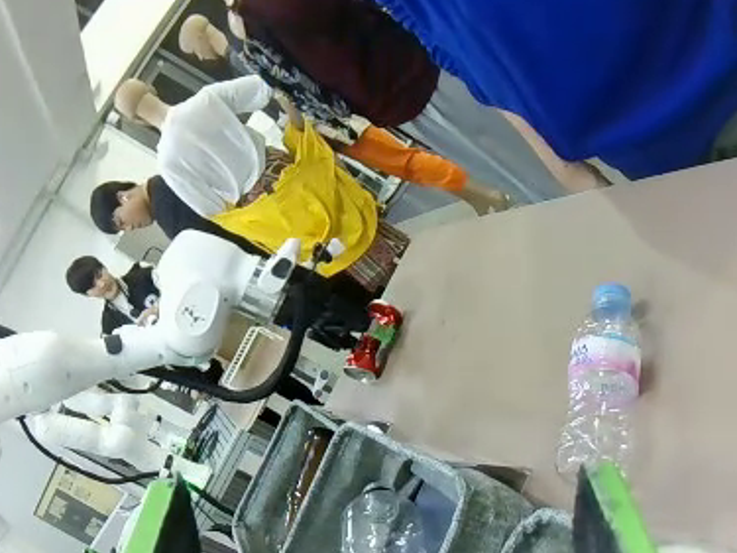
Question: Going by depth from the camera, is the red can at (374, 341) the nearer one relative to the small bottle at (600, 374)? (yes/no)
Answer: No.

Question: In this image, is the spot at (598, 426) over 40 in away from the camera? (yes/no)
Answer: No.

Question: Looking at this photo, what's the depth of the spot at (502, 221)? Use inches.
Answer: 36.5 in.

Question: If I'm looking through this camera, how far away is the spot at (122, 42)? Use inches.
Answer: 212.9 in.

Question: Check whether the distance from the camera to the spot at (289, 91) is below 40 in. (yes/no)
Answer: No.

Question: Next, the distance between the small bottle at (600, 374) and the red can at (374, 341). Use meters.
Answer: 0.578 m.

